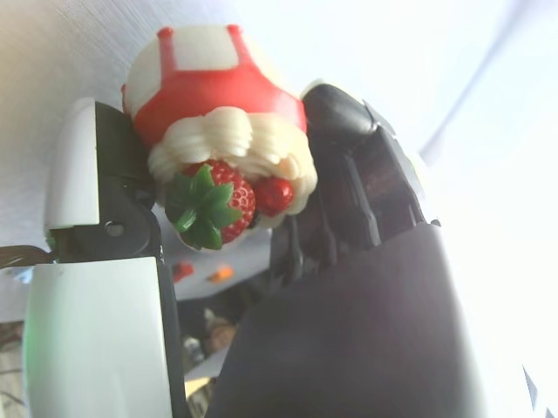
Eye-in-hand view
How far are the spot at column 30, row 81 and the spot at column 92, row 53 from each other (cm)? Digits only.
2.7

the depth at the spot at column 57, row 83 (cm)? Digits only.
11.7

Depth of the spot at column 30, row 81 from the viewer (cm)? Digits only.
11.1

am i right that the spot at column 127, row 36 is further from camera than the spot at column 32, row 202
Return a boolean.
false

